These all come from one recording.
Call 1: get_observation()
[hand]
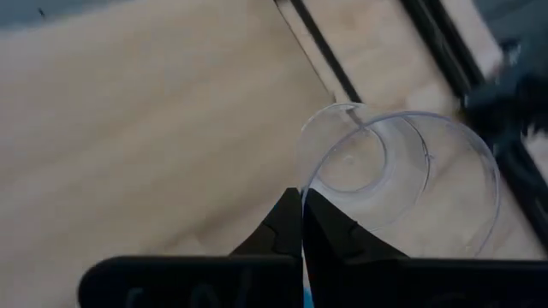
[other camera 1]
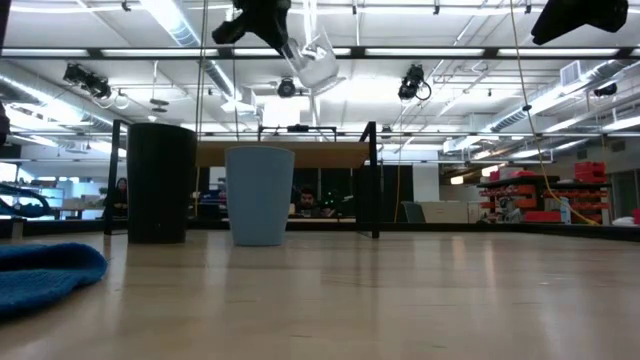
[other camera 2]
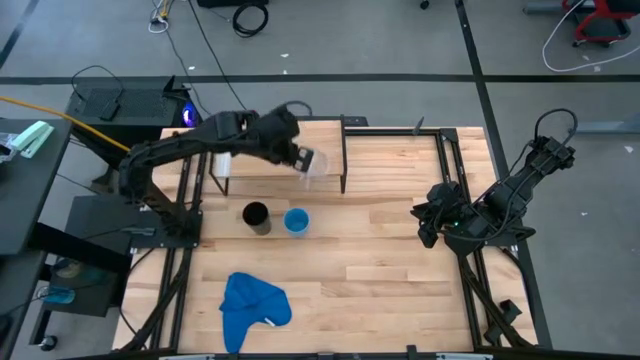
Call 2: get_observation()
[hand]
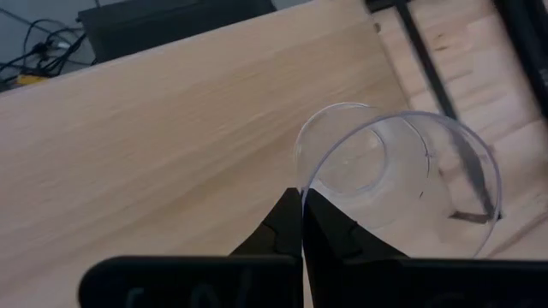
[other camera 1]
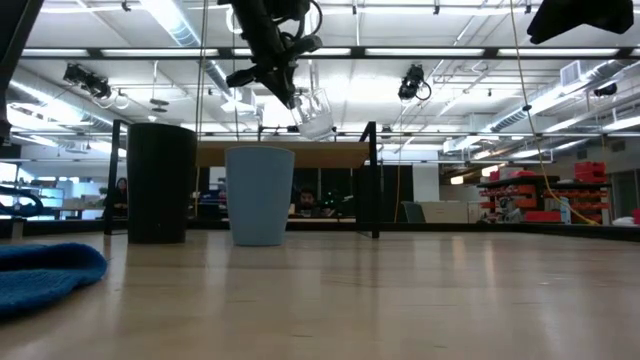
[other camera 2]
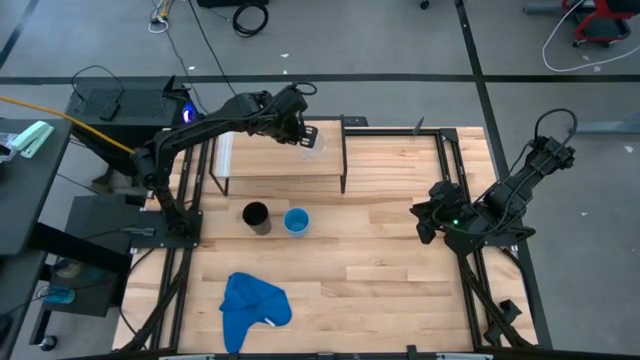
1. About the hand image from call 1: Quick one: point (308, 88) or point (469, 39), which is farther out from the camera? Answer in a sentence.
Point (469, 39) is farther.
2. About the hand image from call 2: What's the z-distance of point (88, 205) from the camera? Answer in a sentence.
I'd estimate 0.164 m.
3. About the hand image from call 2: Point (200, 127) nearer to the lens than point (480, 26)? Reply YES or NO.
YES.
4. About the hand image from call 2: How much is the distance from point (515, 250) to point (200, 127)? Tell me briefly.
roughly 0.508 m
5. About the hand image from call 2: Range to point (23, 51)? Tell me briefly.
1.005 m, roughly.
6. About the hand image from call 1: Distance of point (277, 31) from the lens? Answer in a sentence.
The depth is 0.282 m.
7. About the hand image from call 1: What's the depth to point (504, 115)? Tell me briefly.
Somewhere near 0.507 m.
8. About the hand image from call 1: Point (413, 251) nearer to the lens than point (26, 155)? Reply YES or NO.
NO.
